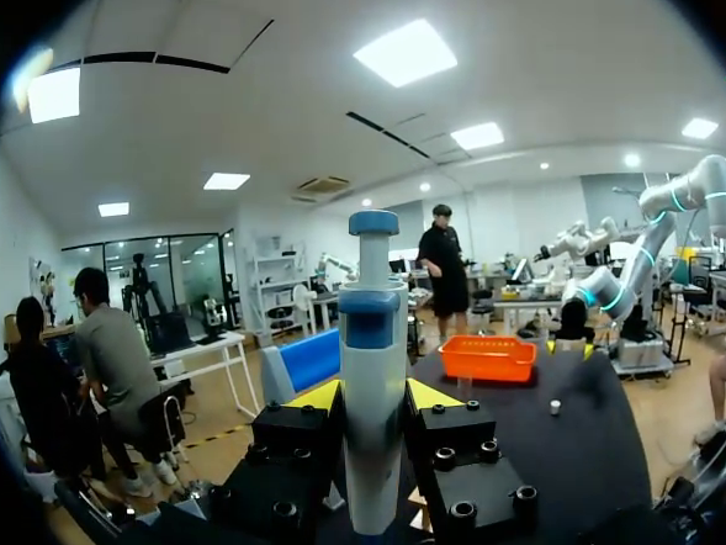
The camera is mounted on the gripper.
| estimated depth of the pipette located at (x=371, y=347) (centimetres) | 8 |
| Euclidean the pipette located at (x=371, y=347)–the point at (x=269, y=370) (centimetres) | 29 |
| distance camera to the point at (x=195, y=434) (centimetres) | 145 |
